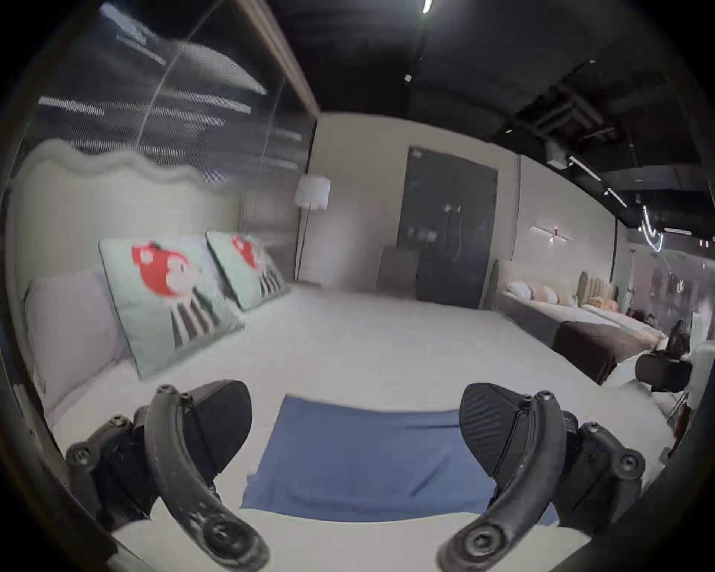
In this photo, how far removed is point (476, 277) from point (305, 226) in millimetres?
2596

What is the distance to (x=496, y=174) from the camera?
8.324ft

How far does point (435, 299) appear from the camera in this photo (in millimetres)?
2999

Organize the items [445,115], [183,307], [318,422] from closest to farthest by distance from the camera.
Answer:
[318,422] → [183,307] → [445,115]

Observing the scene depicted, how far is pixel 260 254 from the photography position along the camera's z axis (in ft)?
3.391

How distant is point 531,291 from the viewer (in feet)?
7.432

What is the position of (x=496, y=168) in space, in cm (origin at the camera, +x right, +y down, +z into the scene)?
(215.9, -182.1, 251.6)

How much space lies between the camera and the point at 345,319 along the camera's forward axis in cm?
91.5

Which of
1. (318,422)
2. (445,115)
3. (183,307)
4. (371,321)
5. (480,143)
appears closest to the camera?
(318,422)

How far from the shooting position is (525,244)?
2678 mm

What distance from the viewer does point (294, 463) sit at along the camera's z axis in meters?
0.250

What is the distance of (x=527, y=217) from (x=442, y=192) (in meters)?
1.554

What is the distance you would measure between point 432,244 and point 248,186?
2.392 m

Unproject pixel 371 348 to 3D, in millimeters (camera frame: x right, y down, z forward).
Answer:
(45, 211, 694)

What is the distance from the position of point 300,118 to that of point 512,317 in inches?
143.92

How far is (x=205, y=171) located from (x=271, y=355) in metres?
1.165

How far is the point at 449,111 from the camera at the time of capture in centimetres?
201.8

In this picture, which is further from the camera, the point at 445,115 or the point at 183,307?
the point at 445,115

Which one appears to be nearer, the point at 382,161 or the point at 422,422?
the point at 422,422

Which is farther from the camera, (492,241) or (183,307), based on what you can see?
(492,241)

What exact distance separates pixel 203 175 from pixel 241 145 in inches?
19.29

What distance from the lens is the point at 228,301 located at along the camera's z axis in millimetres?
859

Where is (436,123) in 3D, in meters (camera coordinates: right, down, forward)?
(1.158, -2.404, 2.399)
